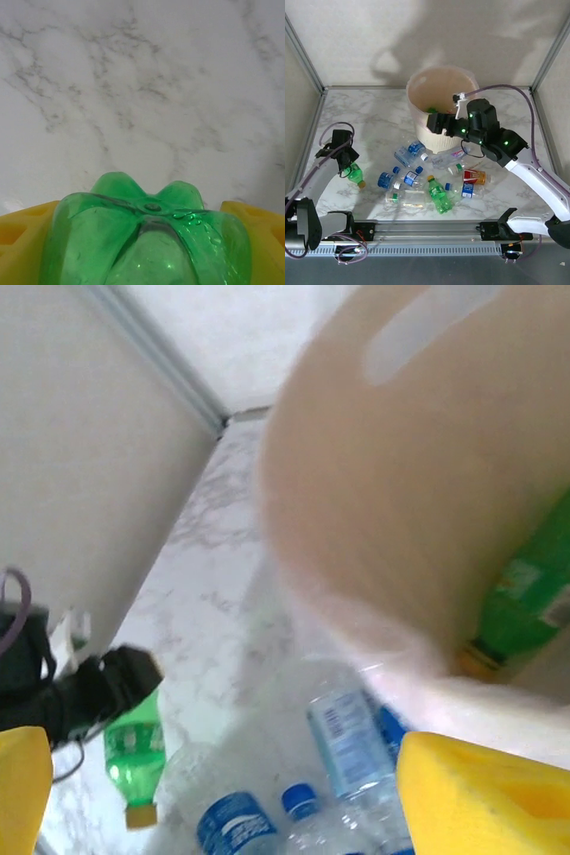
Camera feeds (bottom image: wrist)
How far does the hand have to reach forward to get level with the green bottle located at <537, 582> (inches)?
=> 8.9
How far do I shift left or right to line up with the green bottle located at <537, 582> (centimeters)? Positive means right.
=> 21.9
